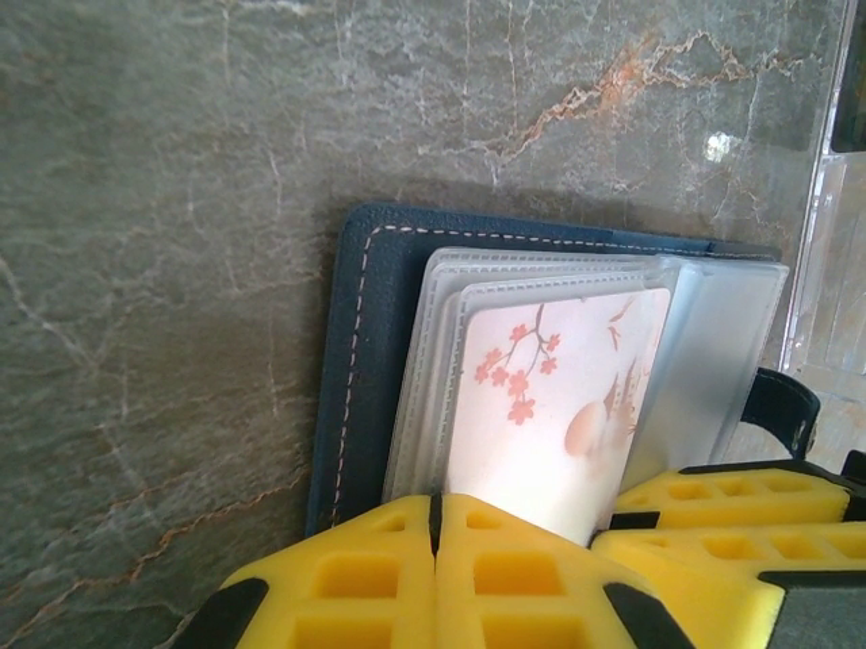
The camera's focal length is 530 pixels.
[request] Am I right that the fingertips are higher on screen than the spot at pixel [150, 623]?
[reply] Yes.
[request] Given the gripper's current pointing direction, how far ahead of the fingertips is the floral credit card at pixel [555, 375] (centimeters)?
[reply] 1.7 centimeters more.
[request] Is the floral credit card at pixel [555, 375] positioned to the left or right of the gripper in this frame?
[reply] The floral credit card at pixel [555, 375]? right.
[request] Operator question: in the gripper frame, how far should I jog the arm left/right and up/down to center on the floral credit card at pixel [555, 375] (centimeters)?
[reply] Move the gripper 2.3 centimeters to the right and 2.0 centimeters up.
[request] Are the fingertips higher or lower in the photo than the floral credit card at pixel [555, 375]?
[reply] The fingertips are lower in the photo.
